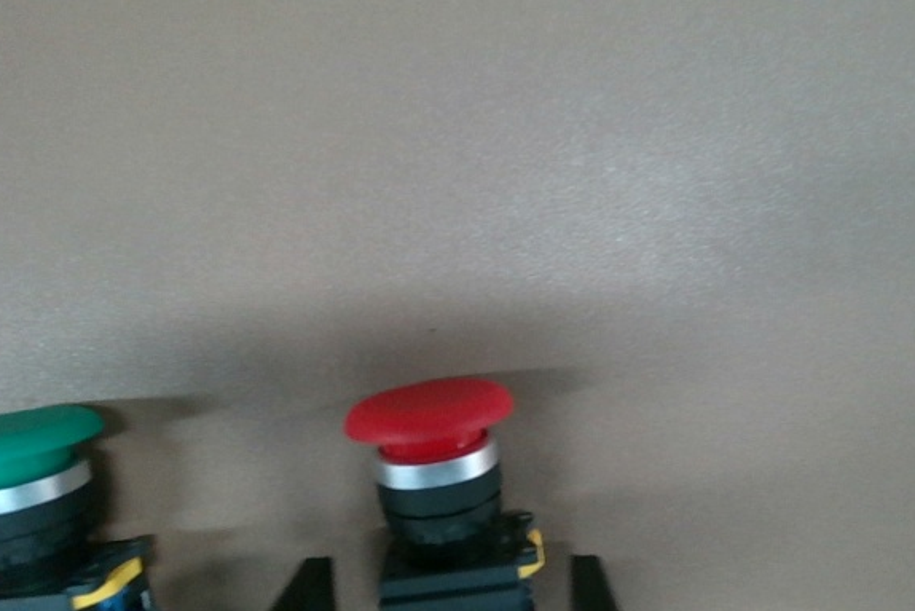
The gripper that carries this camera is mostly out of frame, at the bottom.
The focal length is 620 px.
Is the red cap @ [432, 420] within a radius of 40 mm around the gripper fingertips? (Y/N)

N

